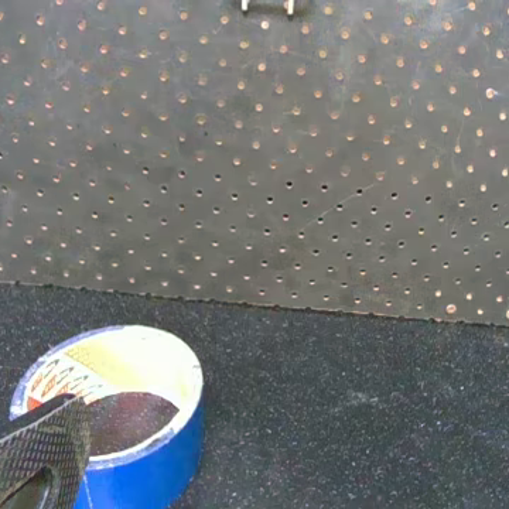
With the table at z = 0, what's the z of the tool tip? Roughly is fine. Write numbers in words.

Six inches.

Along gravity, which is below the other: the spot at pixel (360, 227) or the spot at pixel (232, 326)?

The spot at pixel (232, 326).

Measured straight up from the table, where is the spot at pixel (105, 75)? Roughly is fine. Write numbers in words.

Seven inches.

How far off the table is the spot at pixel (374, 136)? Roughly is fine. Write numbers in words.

Six inches.

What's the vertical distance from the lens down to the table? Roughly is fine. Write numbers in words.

Nine inches.

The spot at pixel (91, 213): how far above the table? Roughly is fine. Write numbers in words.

Three inches.

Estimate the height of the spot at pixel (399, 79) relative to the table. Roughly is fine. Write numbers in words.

Seven inches.

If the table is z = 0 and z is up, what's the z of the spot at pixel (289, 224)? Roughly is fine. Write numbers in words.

Three inches.

